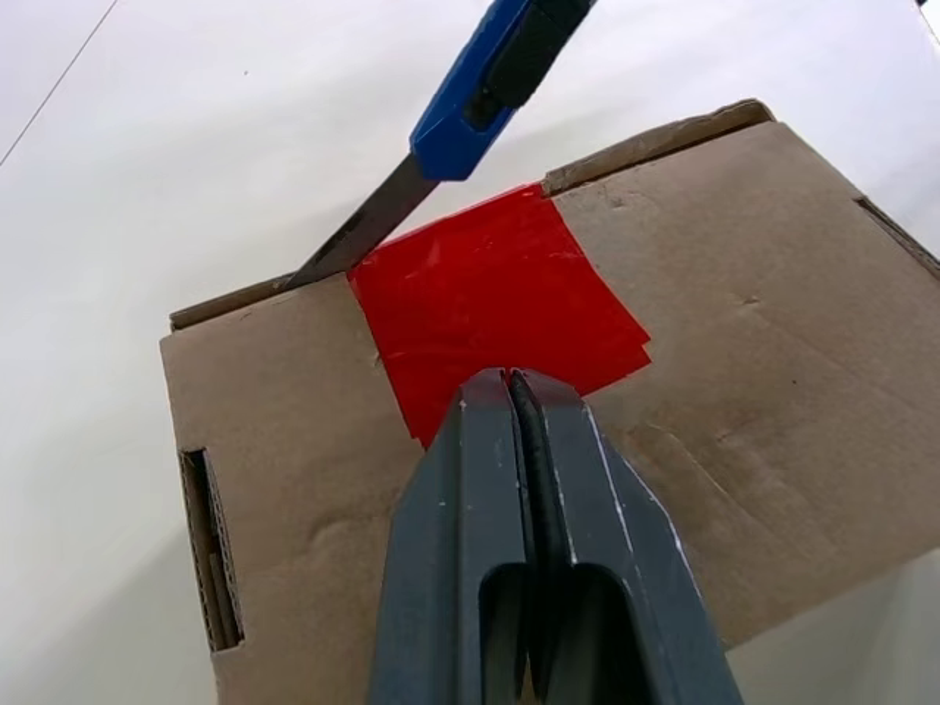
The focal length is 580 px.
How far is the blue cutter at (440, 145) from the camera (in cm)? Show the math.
True size ~ 1.4 cm
Opposite edges: (415, 127), (473, 170)
Size in the image = sqrt((473 - 415)**2 + (170 - 127)**2) = 72 px
Distance = focal length * true size / size in the image = 580 * 1.4 / 72 = 11.3 cm
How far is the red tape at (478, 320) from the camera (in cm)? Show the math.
True size ~ 4.7 cm
Opposite edges: (383, 359), (595, 274)
Size in the image = sqrt((595 - 383)**2 + (359 - 274)**2) = 228 px
Distance = focal length * true size / size in the image = 580 * 4.7 / 228 = 12.0 cm
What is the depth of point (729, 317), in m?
0.113
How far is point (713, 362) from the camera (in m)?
0.108
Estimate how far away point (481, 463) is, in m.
0.067
